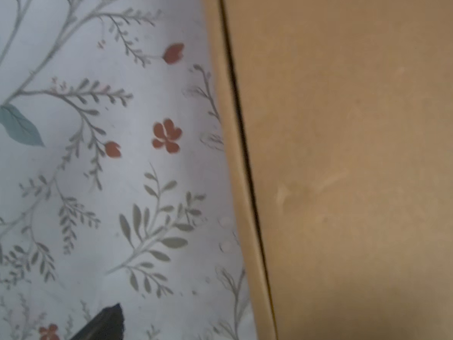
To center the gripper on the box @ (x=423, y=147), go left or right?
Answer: right
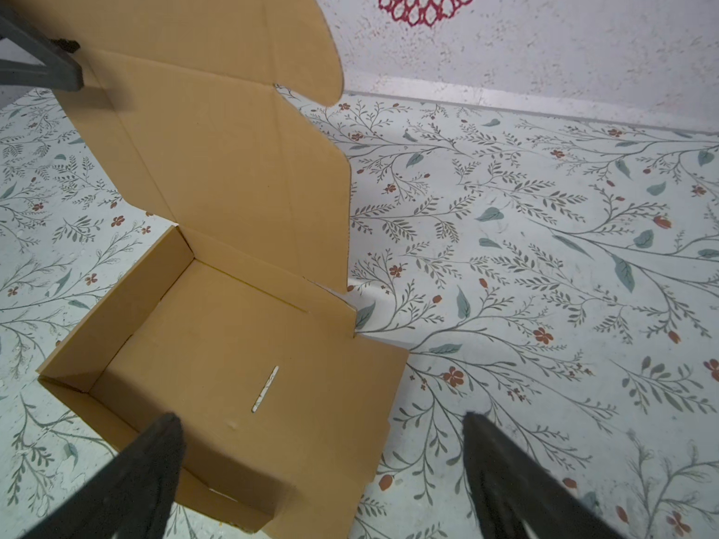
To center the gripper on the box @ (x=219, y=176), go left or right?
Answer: left
